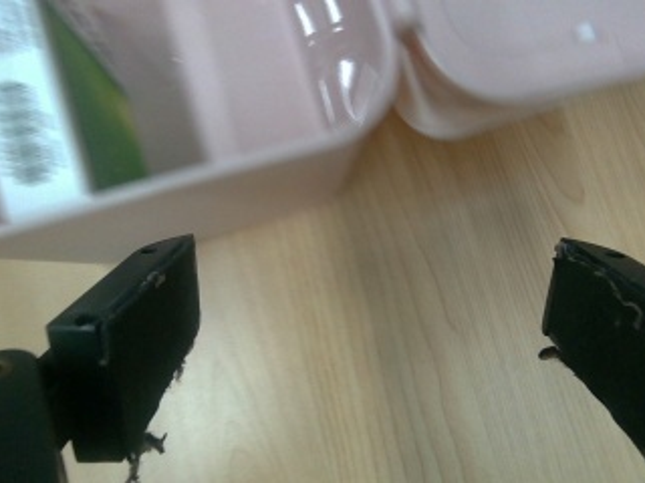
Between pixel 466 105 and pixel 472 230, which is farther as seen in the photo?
pixel 472 230

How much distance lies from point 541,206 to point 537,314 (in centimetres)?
6.2

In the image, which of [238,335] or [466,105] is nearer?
[466,105]

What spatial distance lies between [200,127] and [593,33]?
18.9cm

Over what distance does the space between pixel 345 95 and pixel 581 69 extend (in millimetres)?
125

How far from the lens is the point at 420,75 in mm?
137

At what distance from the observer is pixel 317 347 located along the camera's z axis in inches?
9.38

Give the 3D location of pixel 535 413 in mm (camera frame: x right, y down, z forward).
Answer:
(117, 95, 239)

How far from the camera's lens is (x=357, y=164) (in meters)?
0.247

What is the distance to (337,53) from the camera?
0.250 meters

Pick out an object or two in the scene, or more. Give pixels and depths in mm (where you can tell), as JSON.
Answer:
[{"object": "light wooden bench", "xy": [406, 302], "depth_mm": 242}, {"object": "open pink box", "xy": [234, 186]}]

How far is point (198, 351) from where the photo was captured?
236 millimetres

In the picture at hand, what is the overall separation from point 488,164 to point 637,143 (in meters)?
0.092

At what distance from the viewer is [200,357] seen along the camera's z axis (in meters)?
0.236

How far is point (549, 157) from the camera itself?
9.92 inches

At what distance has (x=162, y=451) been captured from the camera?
0.231 m

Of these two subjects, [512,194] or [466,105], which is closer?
[466,105]

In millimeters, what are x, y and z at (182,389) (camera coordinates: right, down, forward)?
(-75, 79, 234)
